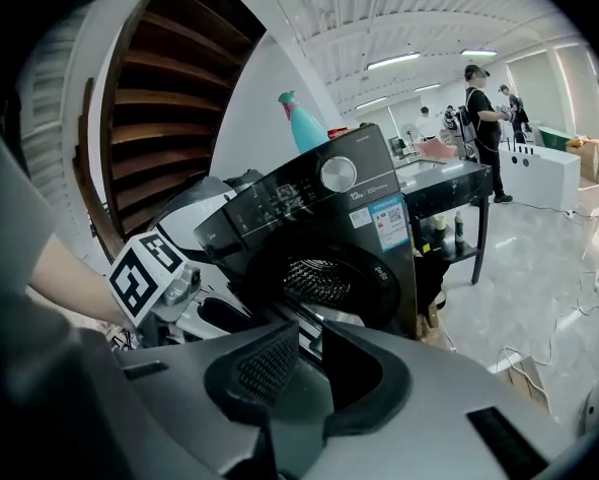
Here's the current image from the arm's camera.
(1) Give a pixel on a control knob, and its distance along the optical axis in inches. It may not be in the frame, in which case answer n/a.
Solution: (338, 173), 10.0 in
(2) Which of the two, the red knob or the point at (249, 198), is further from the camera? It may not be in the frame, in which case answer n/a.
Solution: n/a
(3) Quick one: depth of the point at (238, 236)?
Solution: Roughly 15.6 in.
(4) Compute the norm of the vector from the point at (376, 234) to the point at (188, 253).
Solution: Roughly 33.2 in.
